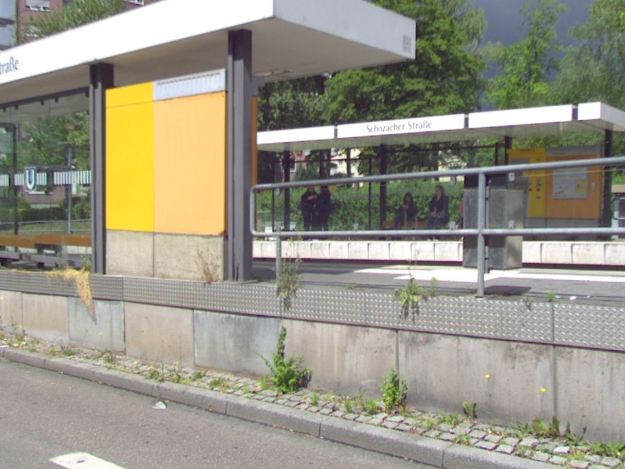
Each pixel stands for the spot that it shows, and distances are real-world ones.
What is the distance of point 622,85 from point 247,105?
33.3m

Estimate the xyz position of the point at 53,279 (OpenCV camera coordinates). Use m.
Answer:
(-3.25, 0.55, 8.33)

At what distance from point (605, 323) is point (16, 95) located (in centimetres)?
891

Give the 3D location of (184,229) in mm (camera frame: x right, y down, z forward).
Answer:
(-1295, -47, 6720)

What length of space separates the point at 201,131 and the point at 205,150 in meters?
0.19

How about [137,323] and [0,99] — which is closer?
[137,323]

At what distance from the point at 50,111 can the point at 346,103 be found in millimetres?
25494

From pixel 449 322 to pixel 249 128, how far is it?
8.71ft

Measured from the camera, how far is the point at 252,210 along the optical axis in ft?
20.1

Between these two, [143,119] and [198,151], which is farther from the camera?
[143,119]

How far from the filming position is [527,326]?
14.4ft

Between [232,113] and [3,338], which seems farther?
[3,338]

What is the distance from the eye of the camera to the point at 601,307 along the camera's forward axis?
13.5 ft

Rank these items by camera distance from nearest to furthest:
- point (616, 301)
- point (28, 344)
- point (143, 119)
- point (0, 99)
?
point (616, 301) → point (143, 119) → point (28, 344) → point (0, 99)

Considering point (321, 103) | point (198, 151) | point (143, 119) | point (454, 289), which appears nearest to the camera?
point (454, 289)

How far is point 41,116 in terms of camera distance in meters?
12.4

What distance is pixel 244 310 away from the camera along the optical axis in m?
6.12

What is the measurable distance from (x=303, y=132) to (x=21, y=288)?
9.87 meters

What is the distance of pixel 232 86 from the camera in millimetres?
6171

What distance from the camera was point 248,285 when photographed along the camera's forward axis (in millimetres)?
6067

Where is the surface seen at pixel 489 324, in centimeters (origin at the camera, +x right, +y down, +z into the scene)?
(120, 59, 457)

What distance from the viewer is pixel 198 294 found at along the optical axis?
21.3ft

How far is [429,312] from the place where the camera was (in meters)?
4.88
